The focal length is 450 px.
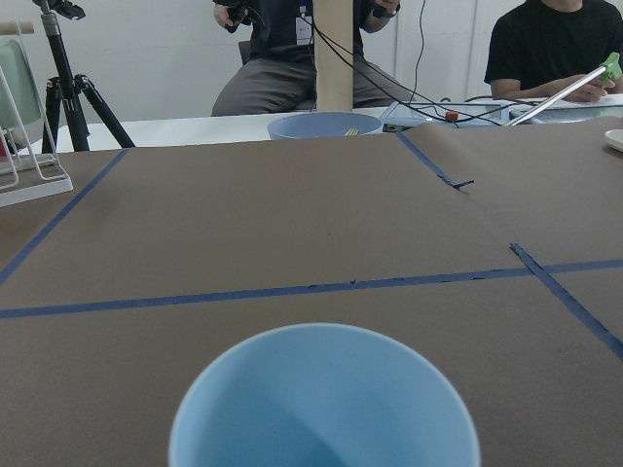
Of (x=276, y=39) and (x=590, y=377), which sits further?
(x=276, y=39)

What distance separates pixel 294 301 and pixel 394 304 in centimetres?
6.7

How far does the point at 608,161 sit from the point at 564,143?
0.082 m

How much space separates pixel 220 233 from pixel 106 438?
0.213 metres

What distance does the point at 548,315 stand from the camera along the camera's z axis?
284 millimetres

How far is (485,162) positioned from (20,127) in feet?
1.743

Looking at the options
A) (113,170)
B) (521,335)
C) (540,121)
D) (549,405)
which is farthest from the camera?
(540,121)

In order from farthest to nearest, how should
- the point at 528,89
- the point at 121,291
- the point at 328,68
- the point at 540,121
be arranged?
the point at 528,89, the point at 328,68, the point at 540,121, the point at 121,291

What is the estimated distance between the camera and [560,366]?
0.807 feet

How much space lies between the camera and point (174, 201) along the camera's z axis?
472 mm

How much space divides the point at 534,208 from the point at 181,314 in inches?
12.99

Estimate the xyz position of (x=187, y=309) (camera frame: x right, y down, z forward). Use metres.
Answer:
(-0.084, 0.050, 0.304)

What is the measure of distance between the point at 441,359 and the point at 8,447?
22.3 centimetres

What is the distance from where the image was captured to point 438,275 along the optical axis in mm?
330

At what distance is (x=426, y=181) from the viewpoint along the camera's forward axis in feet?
1.627

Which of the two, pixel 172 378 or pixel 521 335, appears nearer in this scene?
pixel 172 378

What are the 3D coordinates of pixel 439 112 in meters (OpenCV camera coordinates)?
(0.307, -0.298, 1.090)

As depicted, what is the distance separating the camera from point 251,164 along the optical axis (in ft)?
1.867

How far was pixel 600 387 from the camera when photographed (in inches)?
9.10

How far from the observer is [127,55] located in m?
2.254

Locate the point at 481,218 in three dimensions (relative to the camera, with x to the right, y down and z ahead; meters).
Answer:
(0.153, -0.016, 0.410)

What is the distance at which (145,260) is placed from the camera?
0.366 m
